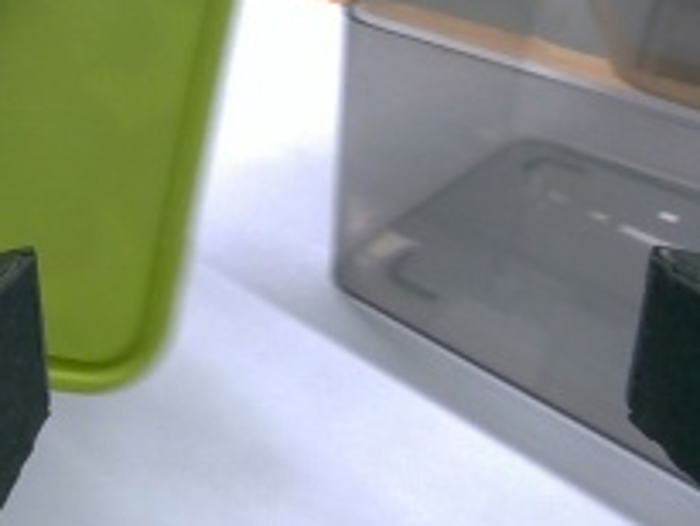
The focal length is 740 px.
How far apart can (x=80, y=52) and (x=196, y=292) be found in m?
0.134

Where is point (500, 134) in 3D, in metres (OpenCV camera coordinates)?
(0.038, -0.034, 0.197)

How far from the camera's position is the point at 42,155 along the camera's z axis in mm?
138

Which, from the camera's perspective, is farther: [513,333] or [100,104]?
[513,333]

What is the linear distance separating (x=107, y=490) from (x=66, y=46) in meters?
0.117

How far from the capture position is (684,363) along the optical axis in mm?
93

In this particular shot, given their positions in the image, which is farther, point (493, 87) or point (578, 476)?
point (578, 476)

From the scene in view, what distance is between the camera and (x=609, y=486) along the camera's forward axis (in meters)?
0.211

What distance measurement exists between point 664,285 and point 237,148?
279 millimetres

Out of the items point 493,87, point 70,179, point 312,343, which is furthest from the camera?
point 312,343

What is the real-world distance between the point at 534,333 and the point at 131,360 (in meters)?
0.124

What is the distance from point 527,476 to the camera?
0.212m

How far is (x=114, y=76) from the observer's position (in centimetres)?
14.1

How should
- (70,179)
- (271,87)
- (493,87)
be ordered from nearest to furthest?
(70,179) < (493,87) < (271,87)

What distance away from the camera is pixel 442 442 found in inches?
8.59

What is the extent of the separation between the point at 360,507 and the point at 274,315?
0.262 feet

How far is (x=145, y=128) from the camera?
5.63 inches

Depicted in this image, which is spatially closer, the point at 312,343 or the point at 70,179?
the point at 70,179

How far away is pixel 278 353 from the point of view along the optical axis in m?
0.241

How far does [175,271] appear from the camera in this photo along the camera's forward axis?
5.58 inches

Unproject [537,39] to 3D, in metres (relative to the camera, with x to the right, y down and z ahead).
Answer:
(0.080, -0.097, 0.328)

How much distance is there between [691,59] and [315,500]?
24.5 centimetres

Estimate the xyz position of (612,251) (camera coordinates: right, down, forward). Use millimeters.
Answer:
(65, -3, 193)
